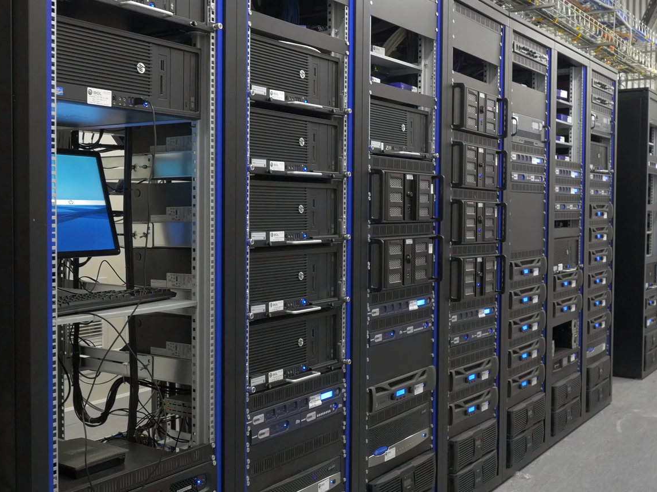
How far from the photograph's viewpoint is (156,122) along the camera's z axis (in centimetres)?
200

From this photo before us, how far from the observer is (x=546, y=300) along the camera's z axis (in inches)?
158

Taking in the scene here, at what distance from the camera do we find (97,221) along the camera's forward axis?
6.65 ft

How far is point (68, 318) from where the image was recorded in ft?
4.98

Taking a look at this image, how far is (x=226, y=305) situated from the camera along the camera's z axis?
1921mm

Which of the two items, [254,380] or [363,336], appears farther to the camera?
[363,336]

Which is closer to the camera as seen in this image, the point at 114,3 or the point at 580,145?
the point at 114,3

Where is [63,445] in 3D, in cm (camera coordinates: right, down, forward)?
(-72, 54, 185)

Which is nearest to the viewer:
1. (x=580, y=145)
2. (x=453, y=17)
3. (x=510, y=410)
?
(x=453, y=17)

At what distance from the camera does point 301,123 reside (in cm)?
221

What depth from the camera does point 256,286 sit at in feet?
6.75

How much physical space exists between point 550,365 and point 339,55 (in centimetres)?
253

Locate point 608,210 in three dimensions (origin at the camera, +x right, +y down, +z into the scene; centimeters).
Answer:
(198, -25, 487)

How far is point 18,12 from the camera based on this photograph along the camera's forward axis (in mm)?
1383

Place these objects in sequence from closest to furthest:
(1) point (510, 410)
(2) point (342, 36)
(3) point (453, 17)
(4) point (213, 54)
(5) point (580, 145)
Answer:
1. (4) point (213, 54)
2. (2) point (342, 36)
3. (3) point (453, 17)
4. (1) point (510, 410)
5. (5) point (580, 145)

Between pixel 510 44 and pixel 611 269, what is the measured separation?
2293 millimetres

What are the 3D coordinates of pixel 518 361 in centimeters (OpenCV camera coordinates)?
(101, 61, 366)

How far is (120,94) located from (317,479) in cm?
142

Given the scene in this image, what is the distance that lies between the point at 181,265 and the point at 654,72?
5880 millimetres

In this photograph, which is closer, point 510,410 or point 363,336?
point 363,336

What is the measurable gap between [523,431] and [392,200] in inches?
70.9

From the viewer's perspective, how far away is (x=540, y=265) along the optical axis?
3.85 m

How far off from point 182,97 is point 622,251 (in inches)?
192
